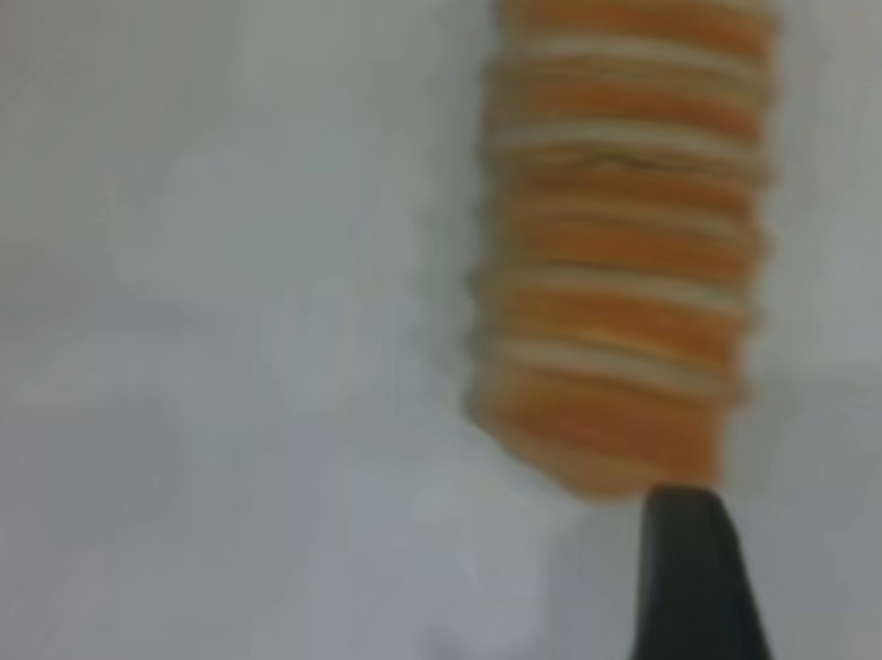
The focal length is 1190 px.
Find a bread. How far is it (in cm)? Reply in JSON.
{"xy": [627, 81], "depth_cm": 25.2}
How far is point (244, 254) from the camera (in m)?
0.285
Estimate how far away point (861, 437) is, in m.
0.278
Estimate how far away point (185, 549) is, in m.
0.272
